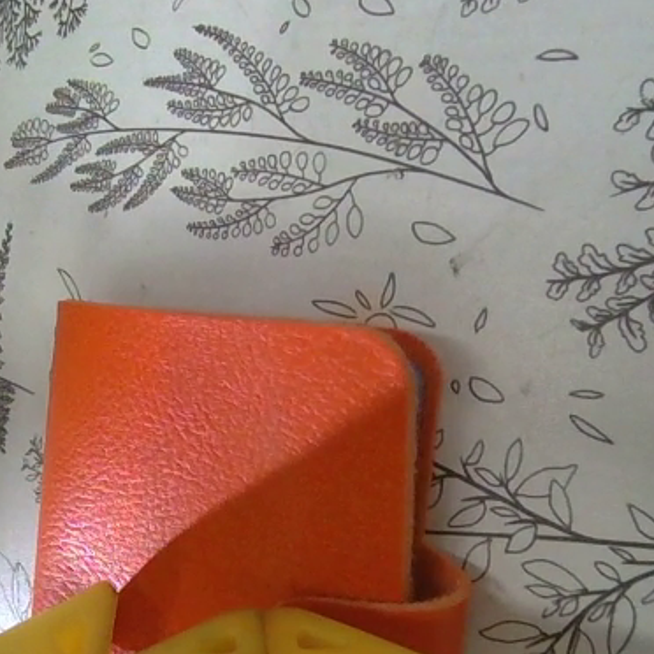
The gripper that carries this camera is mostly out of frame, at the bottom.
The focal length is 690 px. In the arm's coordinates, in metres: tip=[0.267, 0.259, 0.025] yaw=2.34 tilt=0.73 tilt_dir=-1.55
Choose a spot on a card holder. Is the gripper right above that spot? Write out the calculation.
Card holder: at (218, 472)
Where the gripper would land: (325, 611)
Offset right in the picture ≈ -0.008 m
Offset up in the picture ≈ 0.023 m
Picture right, in the arm's axes = (cos(yaw), sin(yaw)) = (cos(2.34), sin(2.34)) = (-0.696, 0.718)
Picture up, in the arm's axes = (-sin(yaw), cos(yaw)) = (-0.718, -0.696)
Move = offset right * picture right + offset up * picture up = -0.008 * (-0.696, 0.718) + 0.023 * (-0.718, -0.696) = (-0.011, -0.022) m
Target = tip + move = (0.267, 0.259) + (-0.011, -0.022) = (0.256, 0.237) m
Distance to move = sqrt((-0.011)^2 + (-0.022)^2) = 0.025 m
Lined up (within 0.02 m)? 0.025 >= 0.02, so no
